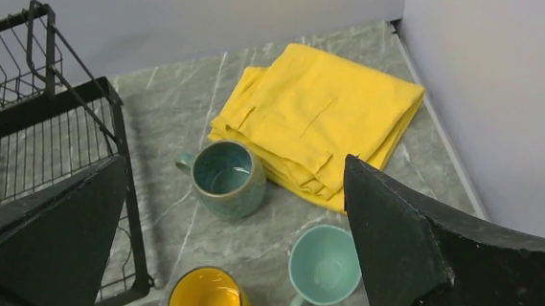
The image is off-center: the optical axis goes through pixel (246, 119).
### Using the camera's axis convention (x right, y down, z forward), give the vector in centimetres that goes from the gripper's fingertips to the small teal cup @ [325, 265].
(10.5, 16.5, 32.2)

